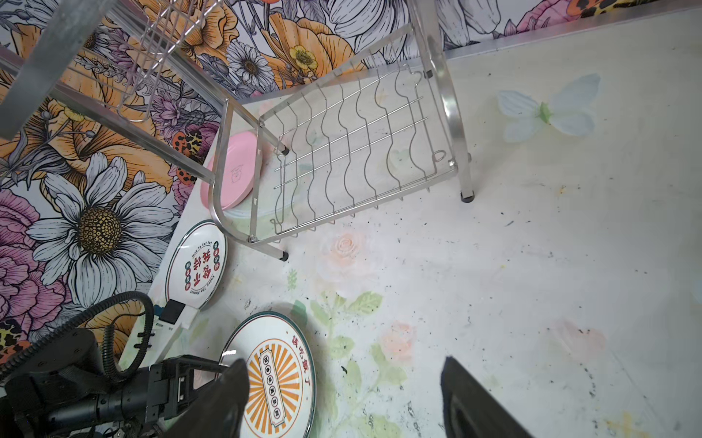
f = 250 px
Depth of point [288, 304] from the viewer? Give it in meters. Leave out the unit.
0.407

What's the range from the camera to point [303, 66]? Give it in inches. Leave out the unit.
22.4

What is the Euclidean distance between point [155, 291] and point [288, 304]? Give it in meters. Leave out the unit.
0.432

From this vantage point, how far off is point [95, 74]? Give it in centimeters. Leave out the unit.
54.8

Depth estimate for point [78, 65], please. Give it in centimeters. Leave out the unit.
52.5

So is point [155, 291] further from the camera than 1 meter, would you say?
nope

